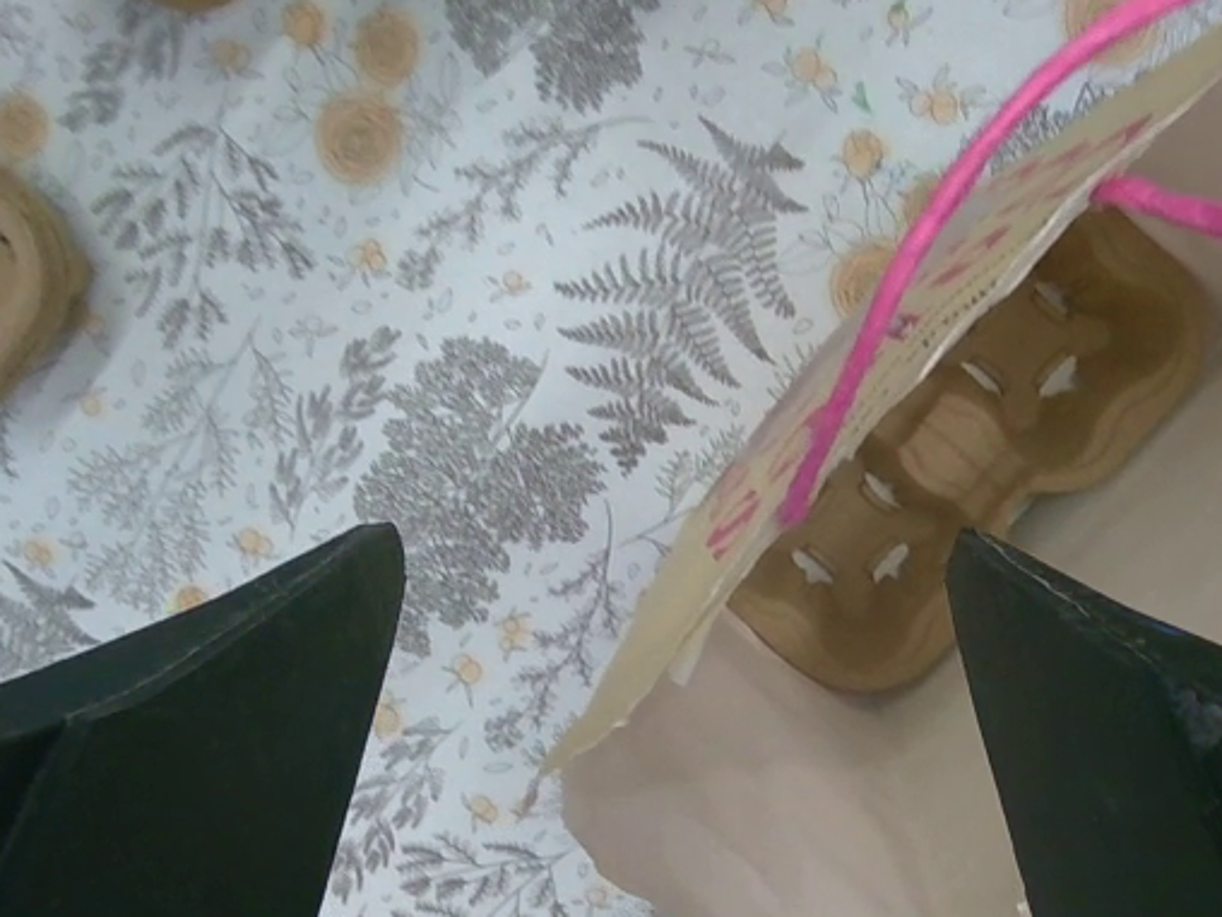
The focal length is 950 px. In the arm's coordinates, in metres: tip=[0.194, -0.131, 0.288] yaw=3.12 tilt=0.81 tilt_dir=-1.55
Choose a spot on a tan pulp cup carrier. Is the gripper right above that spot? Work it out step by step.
Tan pulp cup carrier: pixel (10, 273)
Where the gripper would land: (710, 435)
Gap right in the picture: about -0.308 m
Gap up in the picture: about 0.070 m
Picture right, in the arm's axes = (cos(yaw), sin(yaw)) = (cos(3.12), sin(3.12)) = (-1.000, 0.022)
Picture up, in the arm's axes = (-sin(yaw), cos(yaw)) = (-0.022, -1.000)
Move = gap right * picture right + gap up * picture up = -0.308 * (-1.000, 0.022) + 0.070 * (-0.022, -1.000) = (0.306, -0.077) m
Target = tip + move = (0.194, -0.131) + (0.306, -0.077) = (0.500, -0.208) m
Length of the move = sqrt(0.306^2 + (-0.077)^2) = 0.316 m
Lined up (within 0.02 m)? 0.316 >= 0.02, so no
